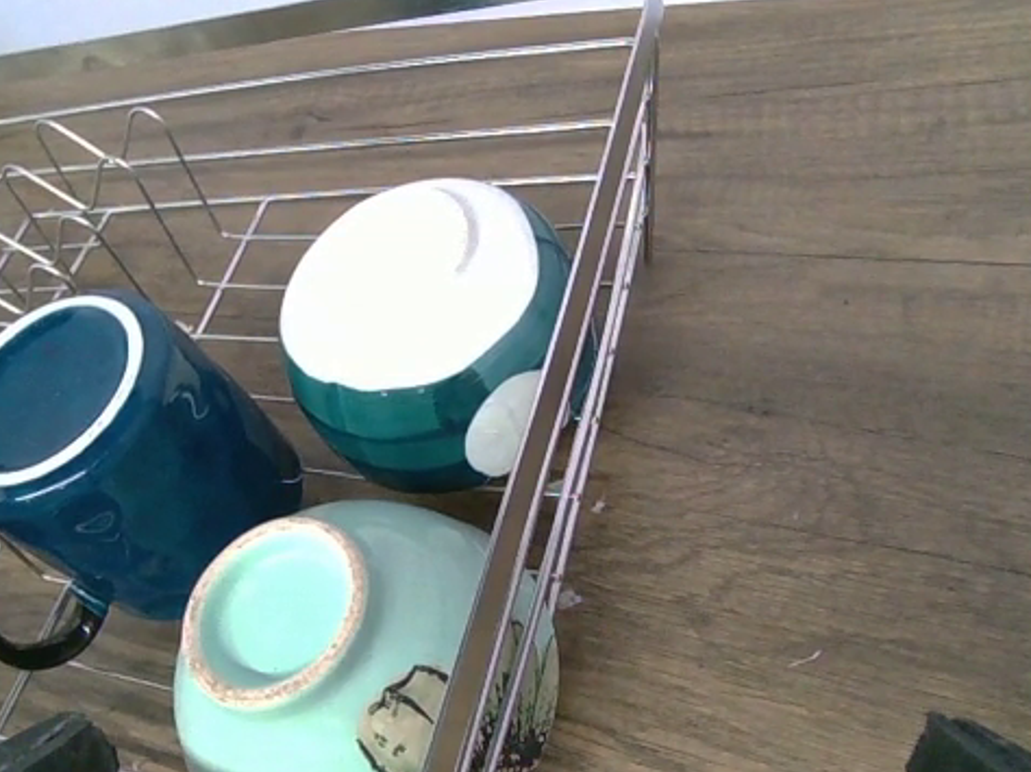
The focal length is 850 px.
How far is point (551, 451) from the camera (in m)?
0.205
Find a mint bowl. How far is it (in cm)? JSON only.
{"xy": [349, 681], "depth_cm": 21.0}
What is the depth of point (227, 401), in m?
0.286
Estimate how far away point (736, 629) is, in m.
0.269
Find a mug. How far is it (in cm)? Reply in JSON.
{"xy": [114, 440], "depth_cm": 24.2}
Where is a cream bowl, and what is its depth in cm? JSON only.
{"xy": [425, 331], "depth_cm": 26.3}
